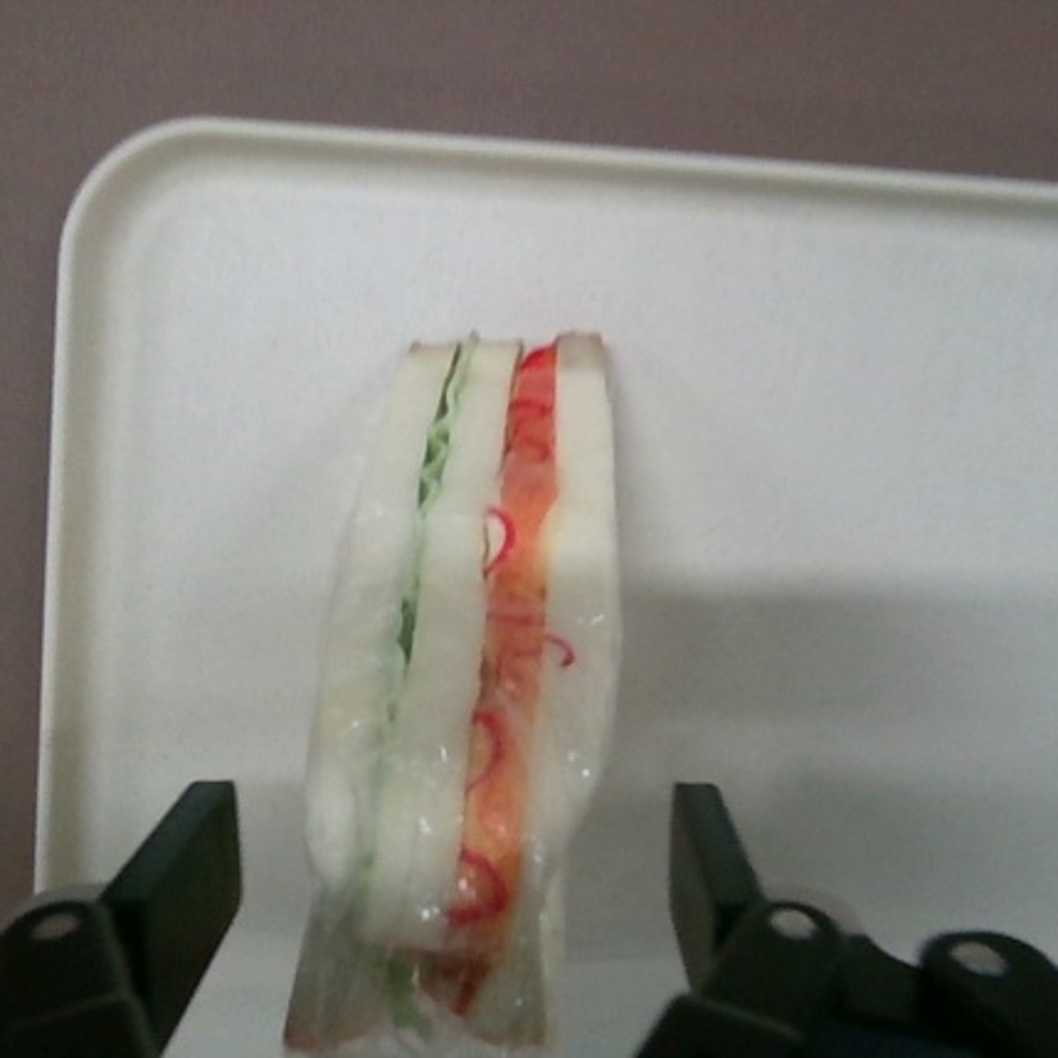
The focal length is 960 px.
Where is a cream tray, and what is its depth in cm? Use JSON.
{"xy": [921, 398], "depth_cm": 23.0}
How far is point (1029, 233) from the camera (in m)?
0.227
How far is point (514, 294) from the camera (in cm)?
23.0
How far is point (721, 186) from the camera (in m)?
0.227
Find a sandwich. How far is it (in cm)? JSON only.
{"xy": [477, 669], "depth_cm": 16.3}
